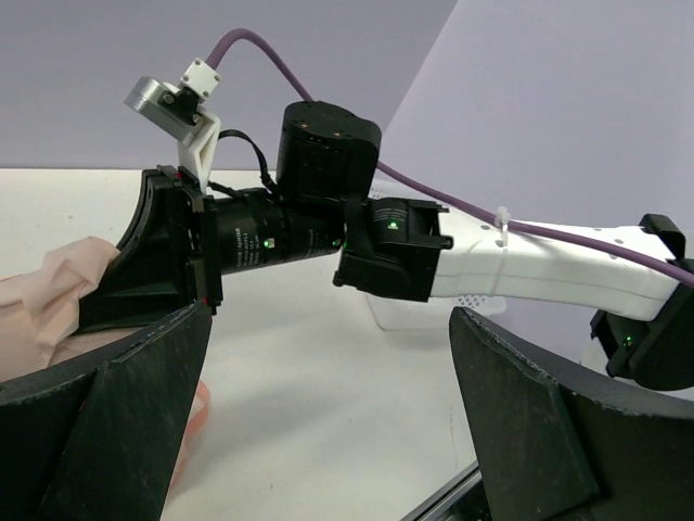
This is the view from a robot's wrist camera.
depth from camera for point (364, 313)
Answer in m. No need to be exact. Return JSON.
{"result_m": 0.76}

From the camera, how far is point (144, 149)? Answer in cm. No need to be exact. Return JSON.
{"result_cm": 75}

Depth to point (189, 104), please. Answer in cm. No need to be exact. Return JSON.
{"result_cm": 26}

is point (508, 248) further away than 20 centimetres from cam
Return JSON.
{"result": true}

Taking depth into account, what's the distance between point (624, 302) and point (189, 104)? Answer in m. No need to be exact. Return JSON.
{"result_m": 0.34}

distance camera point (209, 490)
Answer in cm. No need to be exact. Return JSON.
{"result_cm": 47}

